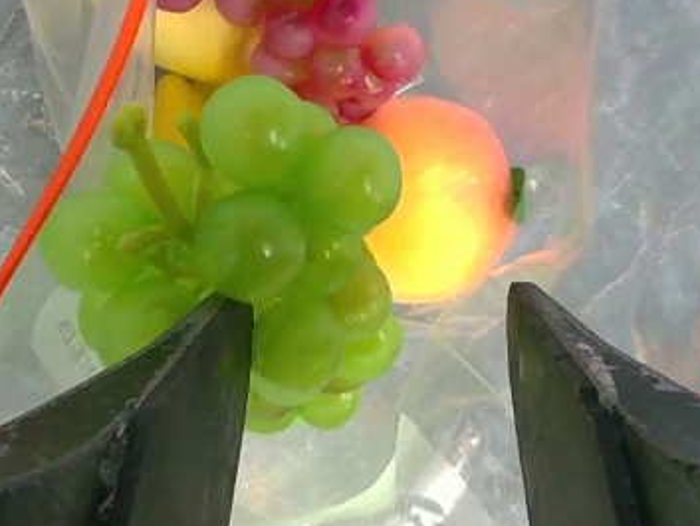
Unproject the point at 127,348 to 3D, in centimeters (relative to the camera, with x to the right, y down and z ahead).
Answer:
(-3.8, 1.4, 13.7)

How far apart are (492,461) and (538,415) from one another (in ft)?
0.81

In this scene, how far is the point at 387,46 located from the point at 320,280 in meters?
0.10

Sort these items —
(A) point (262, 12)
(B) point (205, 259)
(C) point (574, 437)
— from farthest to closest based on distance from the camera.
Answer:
(A) point (262, 12) > (B) point (205, 259) > (C) point (574, 437)

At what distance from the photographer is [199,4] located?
21.3 cm

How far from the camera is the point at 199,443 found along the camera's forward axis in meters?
0.11

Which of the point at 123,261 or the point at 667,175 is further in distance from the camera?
the point at 667,175

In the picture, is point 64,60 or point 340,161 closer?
point 340,161

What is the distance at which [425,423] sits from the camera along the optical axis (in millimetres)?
338

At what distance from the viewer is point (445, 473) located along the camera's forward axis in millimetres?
342

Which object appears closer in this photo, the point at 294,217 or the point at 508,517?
the point at 294,217

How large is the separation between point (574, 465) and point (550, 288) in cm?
28.2

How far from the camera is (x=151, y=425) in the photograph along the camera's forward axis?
8.8cm

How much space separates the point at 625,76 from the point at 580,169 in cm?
6.3

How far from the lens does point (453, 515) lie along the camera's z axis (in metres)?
0.34

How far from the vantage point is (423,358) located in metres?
0.34

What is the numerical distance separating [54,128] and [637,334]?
29.1 cm

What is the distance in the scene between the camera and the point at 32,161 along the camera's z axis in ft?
0.90

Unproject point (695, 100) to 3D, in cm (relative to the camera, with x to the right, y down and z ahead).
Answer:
(19.5, -9.2, 42.1)

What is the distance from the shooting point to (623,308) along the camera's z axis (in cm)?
39.1

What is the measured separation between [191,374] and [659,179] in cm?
35.8

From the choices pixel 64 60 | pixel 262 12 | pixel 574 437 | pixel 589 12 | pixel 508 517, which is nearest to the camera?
pixel 574 437

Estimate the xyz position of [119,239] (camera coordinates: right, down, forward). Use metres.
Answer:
(-0.040, -0.004, 0.139)
